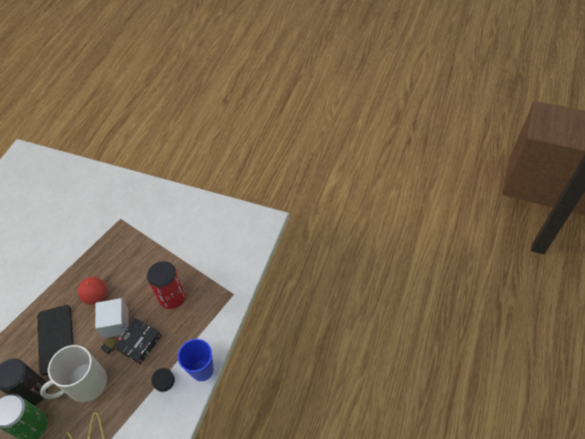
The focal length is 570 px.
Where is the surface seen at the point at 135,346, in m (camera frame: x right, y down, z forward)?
(-0.350, 0.283, 1.280)

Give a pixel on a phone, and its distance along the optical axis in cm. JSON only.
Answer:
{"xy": [53, 334], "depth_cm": 132.5}

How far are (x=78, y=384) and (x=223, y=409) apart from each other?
798mm

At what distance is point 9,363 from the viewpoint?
1.17 m

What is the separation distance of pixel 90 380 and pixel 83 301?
21.8 centimetres

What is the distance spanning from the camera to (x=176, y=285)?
1296 millimetres

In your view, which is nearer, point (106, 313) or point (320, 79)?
point (106, 313)

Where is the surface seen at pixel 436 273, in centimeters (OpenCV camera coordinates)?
(53.5, 20.2, 212.8)

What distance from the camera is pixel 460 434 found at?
5.926ft

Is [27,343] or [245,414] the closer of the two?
[27,343]

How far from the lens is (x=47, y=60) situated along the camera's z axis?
2884 millimetres

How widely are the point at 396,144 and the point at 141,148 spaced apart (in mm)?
1120

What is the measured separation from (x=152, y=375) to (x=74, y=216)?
0.52 metres

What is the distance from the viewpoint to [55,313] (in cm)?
135.5

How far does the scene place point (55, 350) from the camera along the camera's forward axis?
4.273 ft

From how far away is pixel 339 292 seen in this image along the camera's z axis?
6.893ft

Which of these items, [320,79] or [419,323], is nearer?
[419,323]

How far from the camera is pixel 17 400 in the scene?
1.13 m

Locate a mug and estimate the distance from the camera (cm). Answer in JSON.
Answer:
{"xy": [73, 370], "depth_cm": 127.7}
